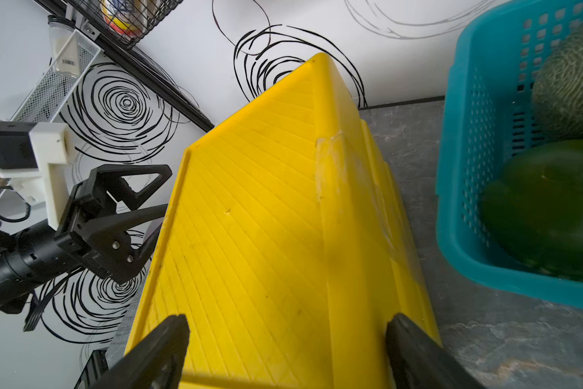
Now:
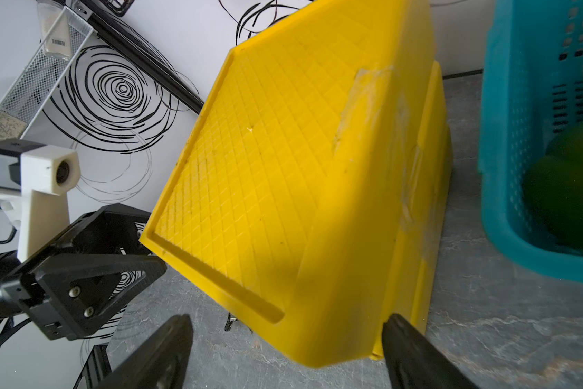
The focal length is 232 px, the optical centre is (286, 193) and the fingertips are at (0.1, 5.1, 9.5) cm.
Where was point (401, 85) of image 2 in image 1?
[351, 142]
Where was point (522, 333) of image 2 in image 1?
[481, 337]
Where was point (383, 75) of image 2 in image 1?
[337, 139]
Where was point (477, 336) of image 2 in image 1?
[443, 340]
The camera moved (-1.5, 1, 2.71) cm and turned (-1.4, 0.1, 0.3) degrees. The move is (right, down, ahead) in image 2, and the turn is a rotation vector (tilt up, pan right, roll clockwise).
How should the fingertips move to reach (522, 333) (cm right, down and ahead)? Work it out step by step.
In image 1: (481, 337)
Lens distortion: small
Corrected for the turn = (481, 337) rotated by (1.4, -0.1, -0.3) degrees = (478, 328)
Disparity in x = 478 - 522 = -44 px
Pixels from centre = 478 - 286 = 192 px
Depth = (focal length * move right - pixels from centre * move ahead) / disparity = (232 * (-1.5) - 192 * 2.71) / (-44) = (-348 - 520.32) / (-44) = -868.32 / (-44) = 19.7 cm
Right of the camera ~ 20.2 cm
Down from the camera ~ 11.1 cm
From the fingertips = (right, down, depth) - fingertips = (20.2, 11.1, 19.7) - (0.1, 5.1, 9.5) = (20.1, 6.0, 10.2) cm
Would closing now pinch that exact spot? no
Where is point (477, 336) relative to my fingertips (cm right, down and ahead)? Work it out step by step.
In image 1: (443, 340)
Lens distortion: small
Corrected for the turn = (443, 340) rotated by (1.4, -0.1, -0.3) degrees = (441, 331)
Disparity in x = 441 - 477 = -36 px
Pixels from centre = 441 - 286 = 155 px
Depth = (focal length * move right - pixels from centre * move ahead) / disparity = (232 * (-1.5) - 155 * 2.71) / (-36) = (-348 - 420.05) / (-36) = -768.05 / (-36) = 21.3 cm
Right of the camera ~ 17.7 cm
Down from the camera ~ 12.3 cm
From the fingertips = (right, down, depth) - fingertips = (17.7, 12.3, 21.3) - (0.1, 5.1, 9.5) = (17.6, 7.2, 11.8) cm
Would closing now pinch that exact spot? no
